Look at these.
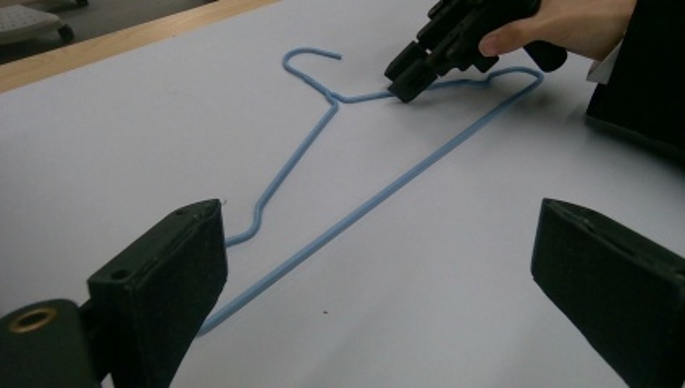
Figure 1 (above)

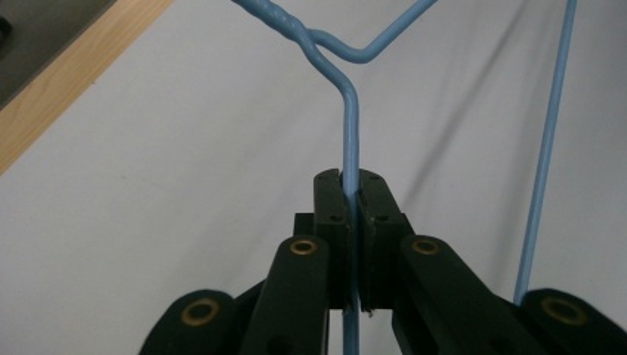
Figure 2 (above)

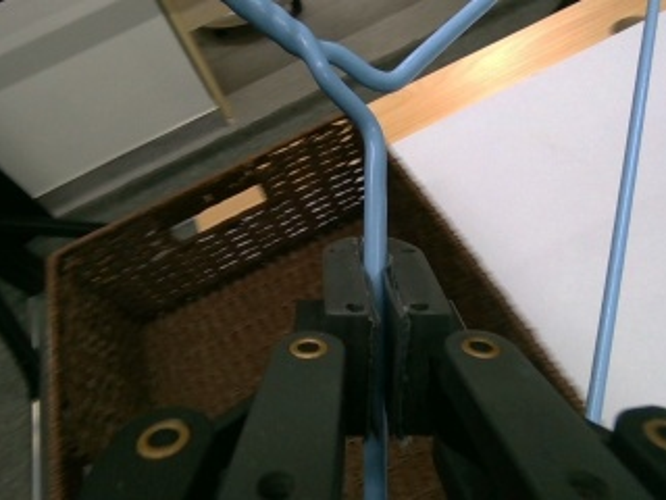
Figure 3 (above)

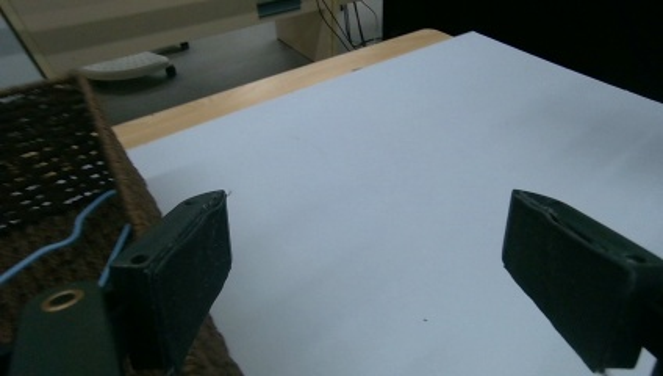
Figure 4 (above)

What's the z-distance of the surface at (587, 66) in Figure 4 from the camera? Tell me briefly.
Looks like 86 cm.
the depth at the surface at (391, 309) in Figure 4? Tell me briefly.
26 cm.
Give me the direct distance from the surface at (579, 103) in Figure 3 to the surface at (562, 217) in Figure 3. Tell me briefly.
Approximately 14 cm.
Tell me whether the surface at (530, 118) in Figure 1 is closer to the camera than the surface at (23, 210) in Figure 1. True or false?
false
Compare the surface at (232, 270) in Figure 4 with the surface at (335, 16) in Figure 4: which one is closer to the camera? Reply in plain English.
The surface at (232, 270) in Figure 4, by the look of it.
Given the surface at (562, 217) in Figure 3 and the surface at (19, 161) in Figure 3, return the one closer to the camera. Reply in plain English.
The surface at (562, 217) in Figure 3, by the look of it.
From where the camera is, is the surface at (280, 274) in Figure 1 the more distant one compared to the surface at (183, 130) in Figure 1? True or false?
false
